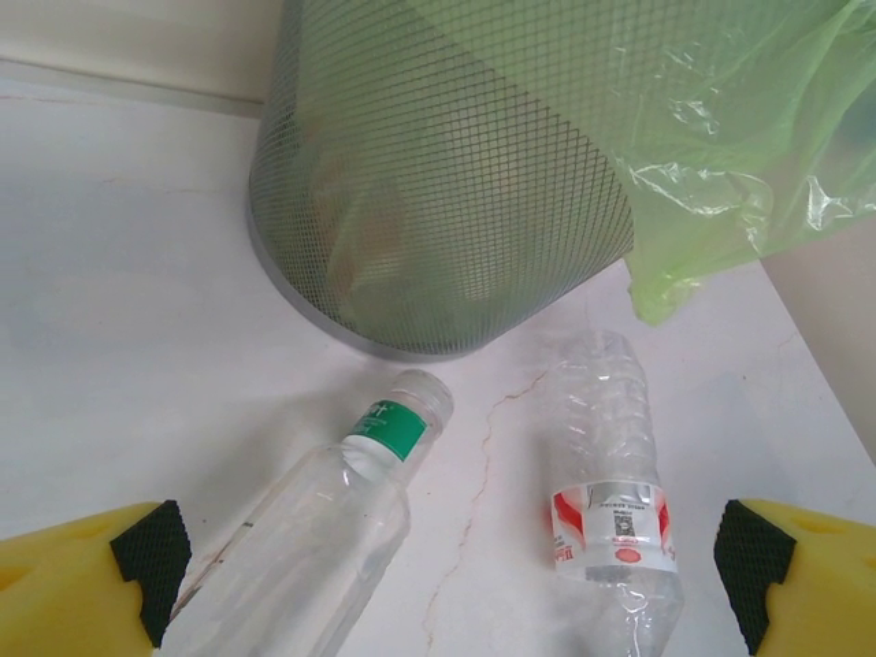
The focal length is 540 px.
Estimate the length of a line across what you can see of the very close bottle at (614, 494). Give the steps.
True size ≈ 6.5 cm
Endpoints: (552, 498), (663, 492)
Size in pixels = √((663 - 552)² + (498 - 492)²) = 111 px
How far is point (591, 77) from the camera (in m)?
0.150
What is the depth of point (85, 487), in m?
0.240
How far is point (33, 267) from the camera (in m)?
0.271
